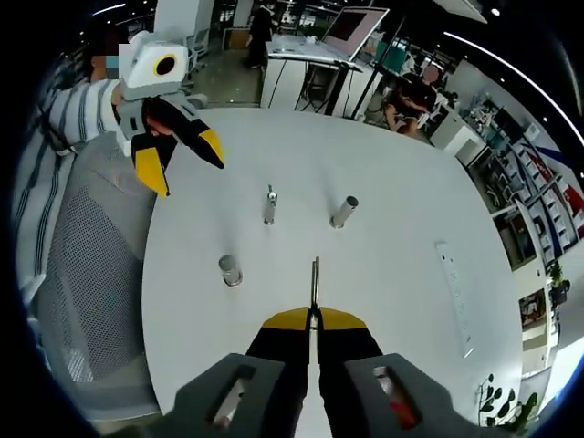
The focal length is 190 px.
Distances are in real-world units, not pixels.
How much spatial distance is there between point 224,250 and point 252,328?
0.115 meters

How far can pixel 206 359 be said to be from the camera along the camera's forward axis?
175mm

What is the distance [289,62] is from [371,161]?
66.54 inches

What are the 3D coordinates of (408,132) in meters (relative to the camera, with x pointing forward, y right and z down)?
(1.673, 1.092, -0.957)

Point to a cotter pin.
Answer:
[315, 283]

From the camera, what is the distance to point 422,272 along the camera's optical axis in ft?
1.067

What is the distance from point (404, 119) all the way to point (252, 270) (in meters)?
2.157

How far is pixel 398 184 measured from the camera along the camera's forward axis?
17.29 inches

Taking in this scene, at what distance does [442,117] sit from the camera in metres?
2.354

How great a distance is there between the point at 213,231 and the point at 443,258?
47.0 cm

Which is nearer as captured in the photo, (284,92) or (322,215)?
(322,215)

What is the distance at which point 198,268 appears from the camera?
0.234 metres

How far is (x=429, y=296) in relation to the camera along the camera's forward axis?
301mm

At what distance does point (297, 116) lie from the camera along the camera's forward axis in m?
0.483

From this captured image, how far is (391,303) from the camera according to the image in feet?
0.912

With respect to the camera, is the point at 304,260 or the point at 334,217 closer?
the point at 304,260

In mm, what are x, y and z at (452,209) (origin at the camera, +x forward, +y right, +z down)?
(473, 457, -43)

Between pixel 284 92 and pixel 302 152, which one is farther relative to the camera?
pixel 284 92
